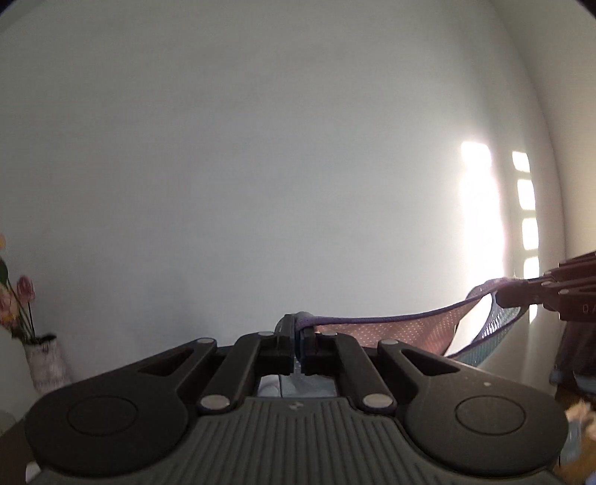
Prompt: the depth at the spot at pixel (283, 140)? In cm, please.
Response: roughly 65.5 cm

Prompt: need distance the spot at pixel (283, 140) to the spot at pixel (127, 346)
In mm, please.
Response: roughly 674 mm

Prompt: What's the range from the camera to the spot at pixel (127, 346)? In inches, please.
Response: roughly 23.9 in

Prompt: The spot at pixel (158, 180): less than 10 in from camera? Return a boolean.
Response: false

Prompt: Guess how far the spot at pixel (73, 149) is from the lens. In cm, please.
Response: roughly 55.4 cm

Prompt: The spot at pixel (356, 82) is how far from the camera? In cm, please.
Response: roughly 68.0 cm

